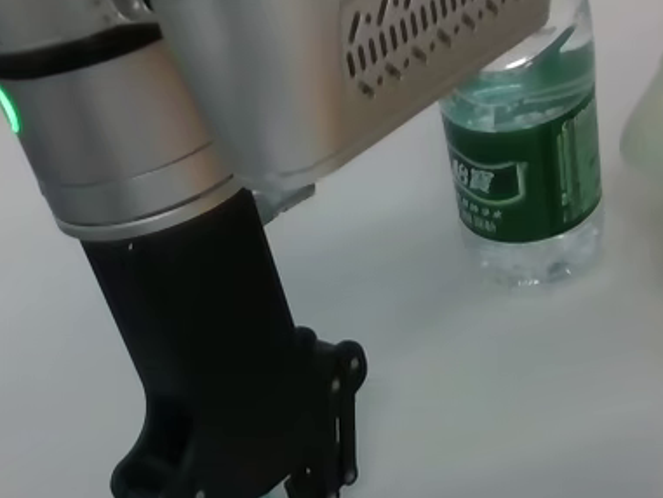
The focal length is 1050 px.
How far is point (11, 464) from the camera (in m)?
0.45
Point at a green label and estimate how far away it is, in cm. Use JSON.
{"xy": [528, 183], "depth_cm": 40.2}
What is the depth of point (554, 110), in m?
0.38
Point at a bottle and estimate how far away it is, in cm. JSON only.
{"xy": [524, 119], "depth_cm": 38.4}
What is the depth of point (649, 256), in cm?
44.4
